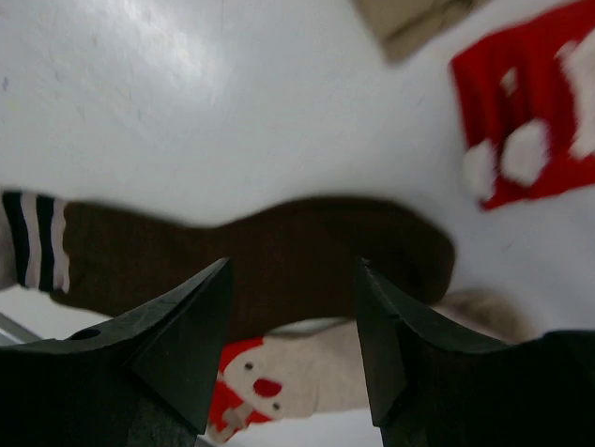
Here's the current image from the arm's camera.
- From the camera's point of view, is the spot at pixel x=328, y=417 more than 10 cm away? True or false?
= True
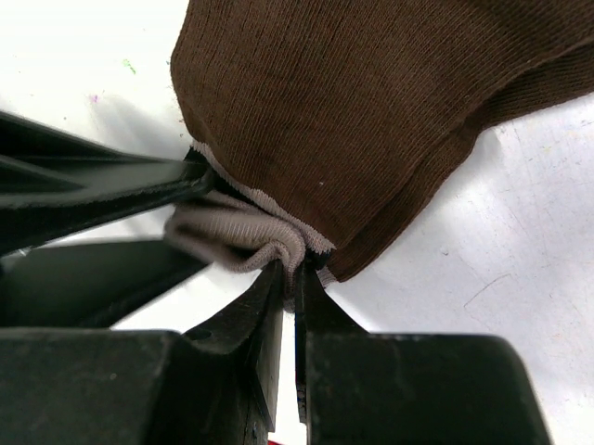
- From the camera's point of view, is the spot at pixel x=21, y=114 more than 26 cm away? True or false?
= False
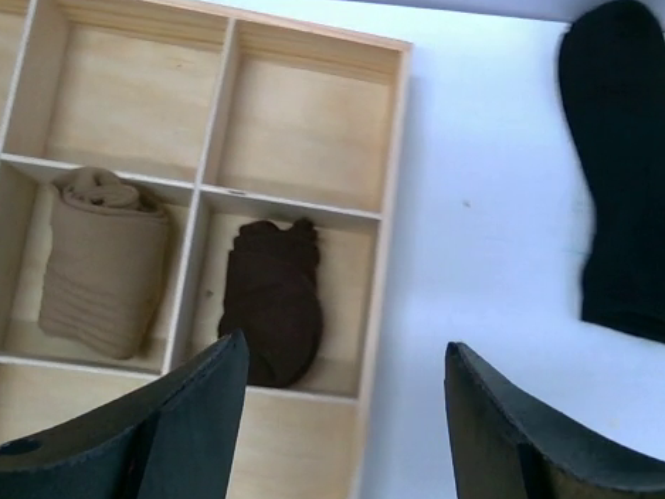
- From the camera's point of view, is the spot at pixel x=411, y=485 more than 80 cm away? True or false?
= False
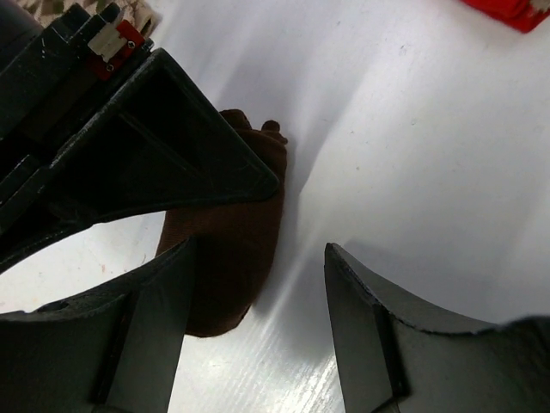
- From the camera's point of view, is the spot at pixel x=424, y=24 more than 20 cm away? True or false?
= False
